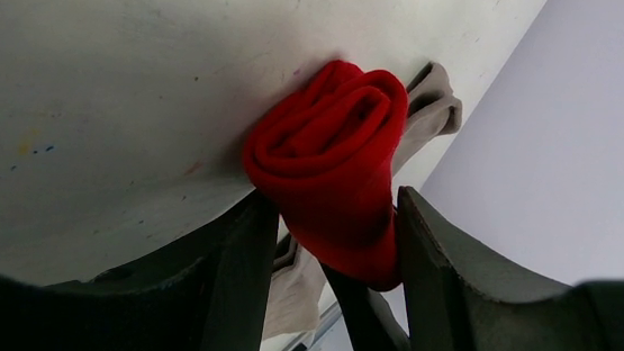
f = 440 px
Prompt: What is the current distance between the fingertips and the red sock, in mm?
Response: 33

